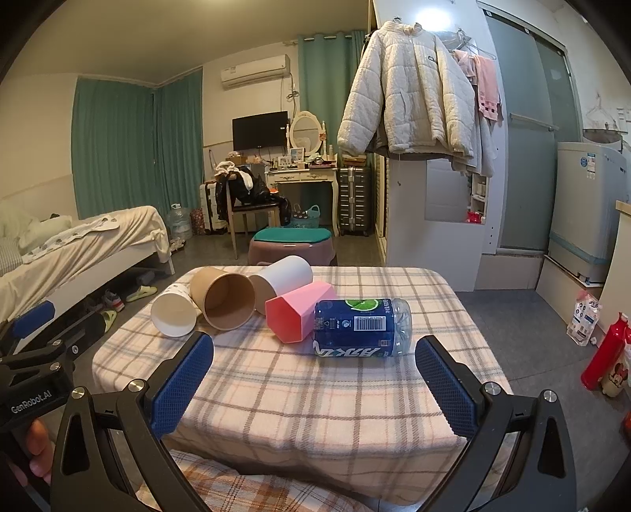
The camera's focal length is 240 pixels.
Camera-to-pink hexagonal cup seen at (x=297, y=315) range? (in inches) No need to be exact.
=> 11
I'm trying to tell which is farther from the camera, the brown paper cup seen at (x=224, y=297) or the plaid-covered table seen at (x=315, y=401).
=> brown paper cup
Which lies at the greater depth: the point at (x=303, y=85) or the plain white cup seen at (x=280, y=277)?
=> point at (x=303, y=85)
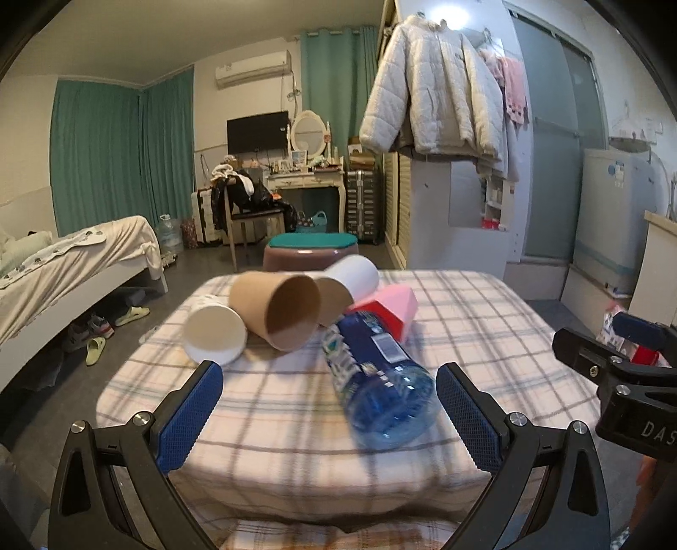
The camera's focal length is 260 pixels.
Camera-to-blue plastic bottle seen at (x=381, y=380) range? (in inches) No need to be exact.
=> 6
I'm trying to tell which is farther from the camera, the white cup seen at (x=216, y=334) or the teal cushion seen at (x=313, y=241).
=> teal cushion
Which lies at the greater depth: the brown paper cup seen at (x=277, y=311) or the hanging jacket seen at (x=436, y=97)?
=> hanging jacket
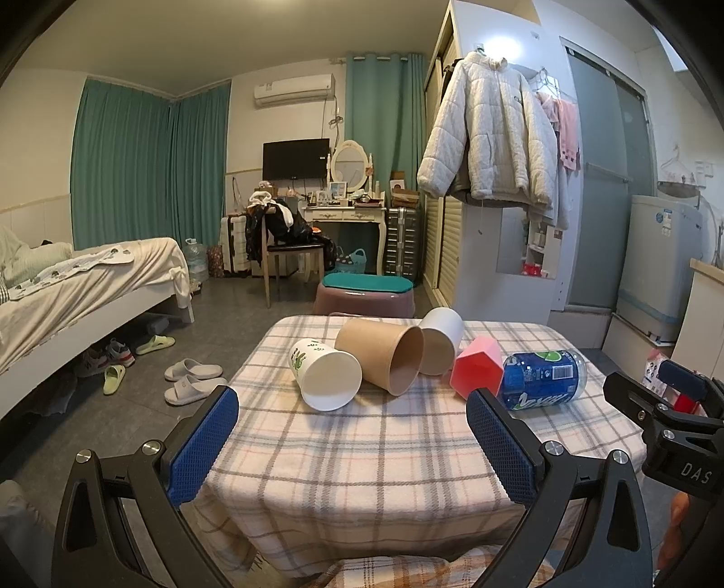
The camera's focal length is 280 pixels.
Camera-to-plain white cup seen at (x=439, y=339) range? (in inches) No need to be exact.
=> 14
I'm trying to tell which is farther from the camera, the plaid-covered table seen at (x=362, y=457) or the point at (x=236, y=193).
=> point at (x=236, y=193)
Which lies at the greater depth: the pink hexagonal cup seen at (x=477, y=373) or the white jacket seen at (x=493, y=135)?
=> white jacket
